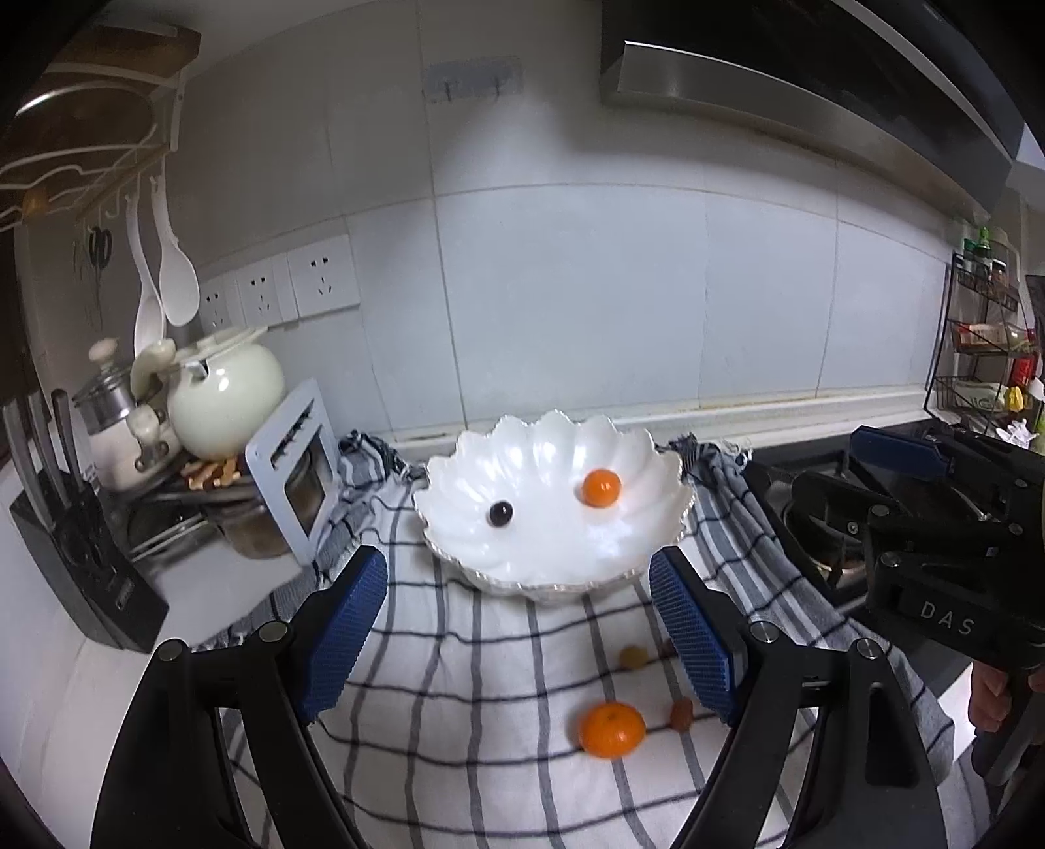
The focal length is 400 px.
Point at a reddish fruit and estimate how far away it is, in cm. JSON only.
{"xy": [681, 712], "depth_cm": 23.4}
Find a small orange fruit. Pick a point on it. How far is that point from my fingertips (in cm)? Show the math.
Where the fingertips would meet: at (517, 548), depth ~ 13.1 cm
Small orange fruit: at (601, 486), depth ~ 44.3 cm
Ahead = object depth - fingertip depth = 44.3 - 13.1 = 31.2 cm
Right of the fingertips ~ 9.4 cm
Down from the fingertips ~ 1.4 cm
Total distance = sqrt(ahead**2 + right**2 + down**2) = sqrt(31.2**2 + 9.4**2 + 1.4**2) = 32.6 cm
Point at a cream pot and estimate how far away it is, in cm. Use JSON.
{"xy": [226, 398], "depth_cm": 34.1}
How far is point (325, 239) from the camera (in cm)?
39.8
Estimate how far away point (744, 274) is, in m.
0.46
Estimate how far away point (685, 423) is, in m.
0.56
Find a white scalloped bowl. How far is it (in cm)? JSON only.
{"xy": [627, 549], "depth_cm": 39.2}
